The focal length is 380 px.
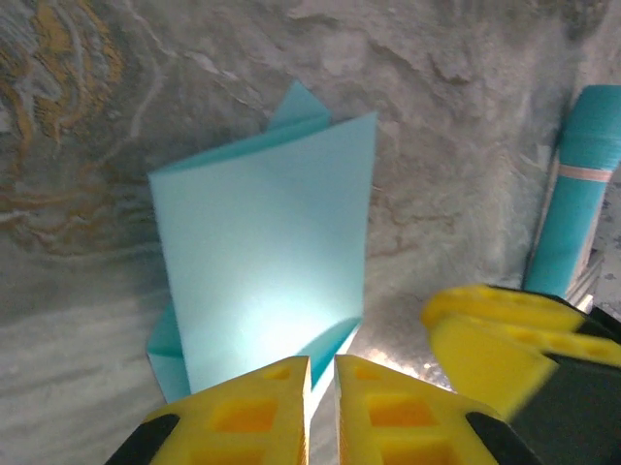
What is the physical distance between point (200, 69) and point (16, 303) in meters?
0.078

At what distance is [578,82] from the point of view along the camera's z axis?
0.308m

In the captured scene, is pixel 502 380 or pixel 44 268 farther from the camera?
pixel 502 380

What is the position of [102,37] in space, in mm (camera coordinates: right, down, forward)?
(-51, -47, 91)

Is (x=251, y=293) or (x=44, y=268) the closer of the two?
(x=44, y=268)

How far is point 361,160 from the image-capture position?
0.518 ft

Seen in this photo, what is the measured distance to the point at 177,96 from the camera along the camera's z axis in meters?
0.106

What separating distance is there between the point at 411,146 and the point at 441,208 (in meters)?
0.052

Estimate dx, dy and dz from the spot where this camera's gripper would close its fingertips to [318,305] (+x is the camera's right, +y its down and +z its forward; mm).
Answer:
(0, -5, 67)

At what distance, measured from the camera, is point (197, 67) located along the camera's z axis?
108 millimetres

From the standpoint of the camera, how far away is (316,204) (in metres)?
0.142

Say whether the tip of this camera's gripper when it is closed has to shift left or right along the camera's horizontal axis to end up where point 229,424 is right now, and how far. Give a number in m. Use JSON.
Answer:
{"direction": "left", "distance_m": 0.017}

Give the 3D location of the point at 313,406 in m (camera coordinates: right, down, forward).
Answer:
(-0.001, 0.084, 0.184)

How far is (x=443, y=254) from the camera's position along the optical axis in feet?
0.771

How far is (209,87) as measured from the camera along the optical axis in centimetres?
11.1

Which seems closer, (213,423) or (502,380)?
(213,423)

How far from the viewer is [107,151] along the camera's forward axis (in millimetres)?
98

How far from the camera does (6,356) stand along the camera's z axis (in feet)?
0.314

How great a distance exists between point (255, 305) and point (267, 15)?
93 millimetres

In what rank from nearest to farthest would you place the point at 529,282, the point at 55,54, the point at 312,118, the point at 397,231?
the point at 55,54
the point at 312,118
the point at 397,231
the point at 529,282

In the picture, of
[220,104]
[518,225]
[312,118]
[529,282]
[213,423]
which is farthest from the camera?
[529,282]

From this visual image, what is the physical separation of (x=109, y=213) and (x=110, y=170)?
0.039ft

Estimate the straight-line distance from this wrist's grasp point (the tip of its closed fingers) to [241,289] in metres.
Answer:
0.042

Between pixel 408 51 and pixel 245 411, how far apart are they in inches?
6.10

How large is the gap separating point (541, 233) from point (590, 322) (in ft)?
0.657

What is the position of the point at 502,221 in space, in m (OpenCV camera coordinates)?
(0.139, -0.009, 0.281)

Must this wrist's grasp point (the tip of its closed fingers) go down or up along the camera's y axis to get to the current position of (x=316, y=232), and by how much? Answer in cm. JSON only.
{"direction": "up", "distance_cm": 3.5}
